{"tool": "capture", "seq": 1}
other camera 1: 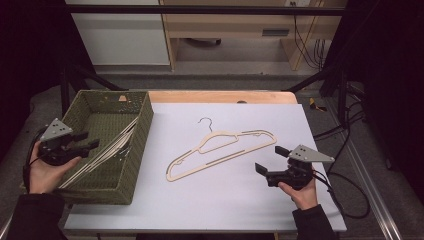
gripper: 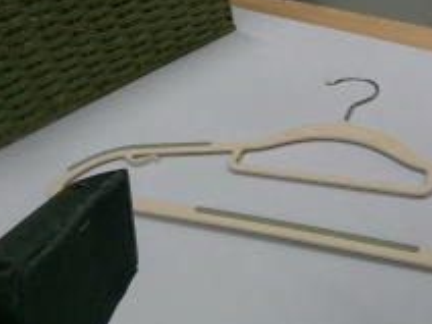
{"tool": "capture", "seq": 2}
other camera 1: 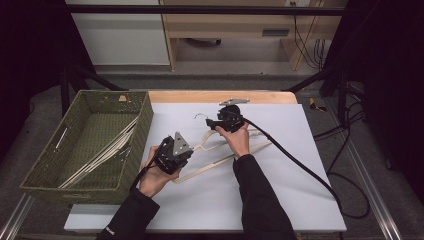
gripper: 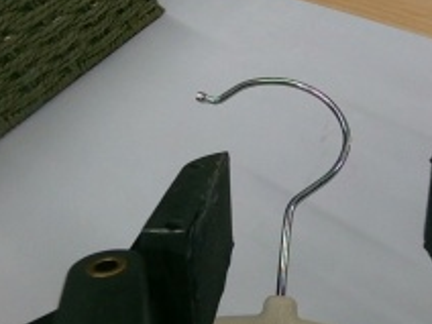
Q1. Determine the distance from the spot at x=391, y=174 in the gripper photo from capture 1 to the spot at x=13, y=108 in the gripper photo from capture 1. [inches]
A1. Close to 13.4 inches.

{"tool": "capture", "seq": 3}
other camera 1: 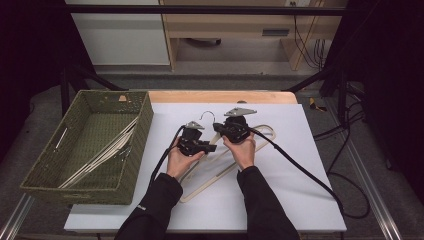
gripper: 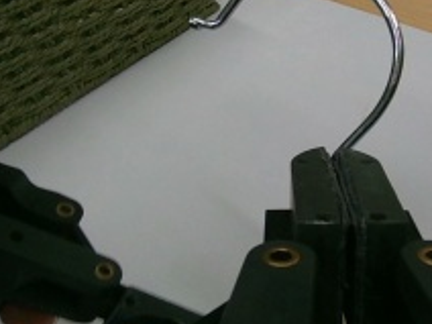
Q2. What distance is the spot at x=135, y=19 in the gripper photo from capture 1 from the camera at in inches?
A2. That's 18.7 inches.

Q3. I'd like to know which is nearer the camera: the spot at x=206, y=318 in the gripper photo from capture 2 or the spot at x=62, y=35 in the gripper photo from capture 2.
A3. That would be the spot at x=206, y=318 in the gripper photo from capture 2.

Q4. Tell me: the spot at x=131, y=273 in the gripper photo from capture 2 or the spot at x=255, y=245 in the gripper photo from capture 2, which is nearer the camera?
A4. The spot at x=131, y=273 in the gripper photo from capture 2 is closer to the camera.

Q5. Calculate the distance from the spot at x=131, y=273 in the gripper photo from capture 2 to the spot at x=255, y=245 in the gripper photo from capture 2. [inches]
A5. Roughly 5.5 inches.

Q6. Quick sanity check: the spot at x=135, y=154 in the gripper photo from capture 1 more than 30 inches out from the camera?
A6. nope

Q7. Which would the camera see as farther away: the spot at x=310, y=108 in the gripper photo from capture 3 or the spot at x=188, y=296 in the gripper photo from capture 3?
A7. The farther one is the spot at x=310, y=108 in the gripper photo from capture 3.

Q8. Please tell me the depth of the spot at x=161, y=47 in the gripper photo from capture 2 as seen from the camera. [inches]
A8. Approximately 12.6 inches.

